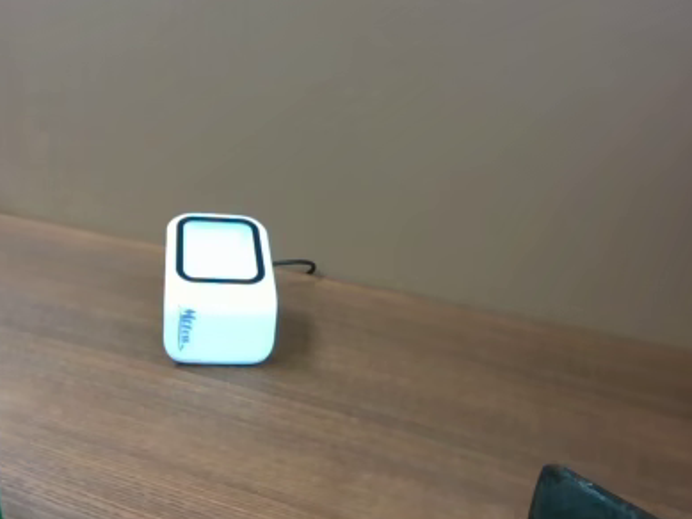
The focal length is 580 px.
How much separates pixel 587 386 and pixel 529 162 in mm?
210

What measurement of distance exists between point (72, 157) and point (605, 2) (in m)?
0.552

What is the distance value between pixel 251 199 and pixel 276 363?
222mm

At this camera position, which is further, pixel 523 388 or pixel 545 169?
pixel 545 169

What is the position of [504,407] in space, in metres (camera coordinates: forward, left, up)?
(0.476, -0.122, -0.118)

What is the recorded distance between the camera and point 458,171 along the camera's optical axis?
590 millimetres

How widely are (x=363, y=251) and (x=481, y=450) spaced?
0.885ft

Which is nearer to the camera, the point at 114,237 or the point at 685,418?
the point at 685,418

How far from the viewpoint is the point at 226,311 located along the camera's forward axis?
1.446ft

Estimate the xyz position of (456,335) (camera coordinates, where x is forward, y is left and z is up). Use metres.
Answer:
(0.575, -0.103, -0.073)

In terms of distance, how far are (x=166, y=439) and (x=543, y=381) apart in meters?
0.328

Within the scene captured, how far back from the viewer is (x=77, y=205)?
664 mm

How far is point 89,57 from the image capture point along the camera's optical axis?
594mm

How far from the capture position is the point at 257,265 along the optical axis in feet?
1.572

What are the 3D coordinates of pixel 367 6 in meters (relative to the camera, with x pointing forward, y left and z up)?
(0.545, -0.017, 0.231)

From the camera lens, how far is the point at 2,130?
0.640 metres

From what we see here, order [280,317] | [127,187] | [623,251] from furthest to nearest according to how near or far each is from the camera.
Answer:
[127,187]
[623,251]
[280,317]

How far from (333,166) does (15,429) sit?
0.389 meters

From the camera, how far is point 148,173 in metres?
0.635

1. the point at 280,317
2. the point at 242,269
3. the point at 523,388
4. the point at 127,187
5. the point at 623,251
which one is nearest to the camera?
the point at 242,269

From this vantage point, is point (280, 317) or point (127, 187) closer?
point (280, 317)

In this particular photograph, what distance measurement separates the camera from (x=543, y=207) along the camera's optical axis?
594 mm

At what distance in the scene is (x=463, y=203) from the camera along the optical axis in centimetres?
60.3
